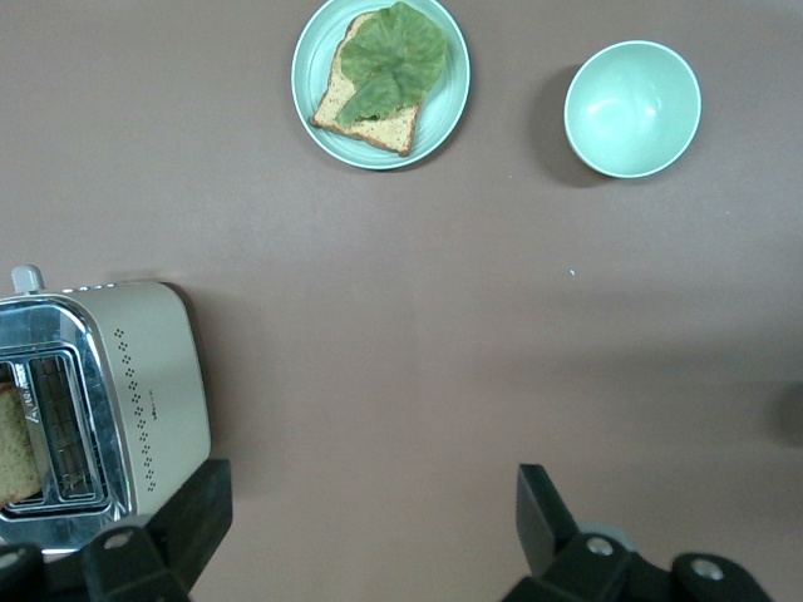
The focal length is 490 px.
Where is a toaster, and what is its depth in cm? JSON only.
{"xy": [98, 358], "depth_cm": 44.0}
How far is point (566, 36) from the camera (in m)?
0.537
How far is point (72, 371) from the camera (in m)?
0.442
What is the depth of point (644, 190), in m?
0.550
